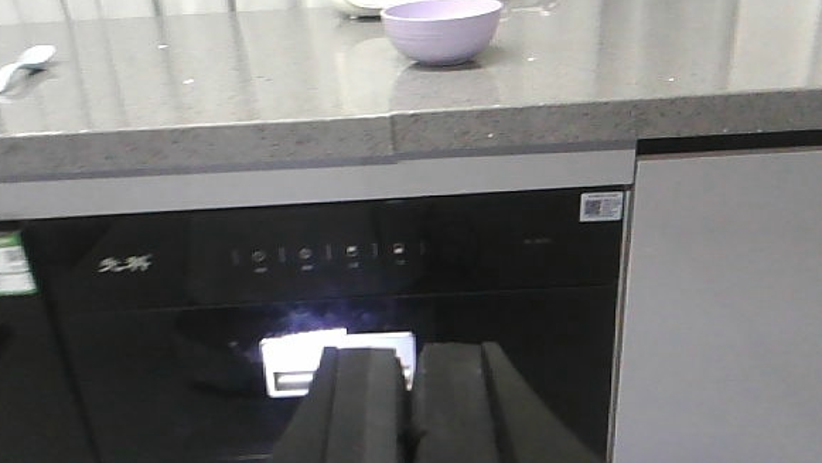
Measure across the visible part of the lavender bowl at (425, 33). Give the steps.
Real span ≈ 11.6 cm
Edges: (388, 36), (495, 28)
Span in pixels = √((495 − 388)² + (36 − 28)²) = 107 px
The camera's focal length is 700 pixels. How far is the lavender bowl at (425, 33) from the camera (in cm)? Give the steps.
Depth = focal length × real span / span in pixels = 700 × 11.6 / 107 = 75.9 cm
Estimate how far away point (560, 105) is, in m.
0.629
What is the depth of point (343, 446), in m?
0.087
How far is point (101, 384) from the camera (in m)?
0.780
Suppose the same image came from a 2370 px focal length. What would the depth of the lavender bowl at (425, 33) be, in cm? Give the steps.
Depth = focal length × real span / span in pixels = 2370 × 11.6 / 107 = 256.9 cm
